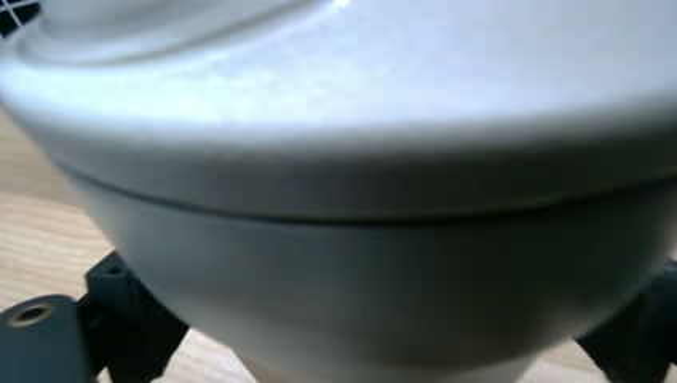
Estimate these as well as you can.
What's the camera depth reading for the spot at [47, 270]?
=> 0.207 m
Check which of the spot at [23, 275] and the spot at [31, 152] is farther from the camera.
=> the spot at [31, 152]
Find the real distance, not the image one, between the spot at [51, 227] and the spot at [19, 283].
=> 0.046 m
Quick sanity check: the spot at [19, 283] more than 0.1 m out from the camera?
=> yes
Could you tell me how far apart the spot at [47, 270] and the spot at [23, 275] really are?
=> 0.014 m
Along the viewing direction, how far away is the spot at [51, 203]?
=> 0.256 m
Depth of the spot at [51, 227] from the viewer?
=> 0.236 m
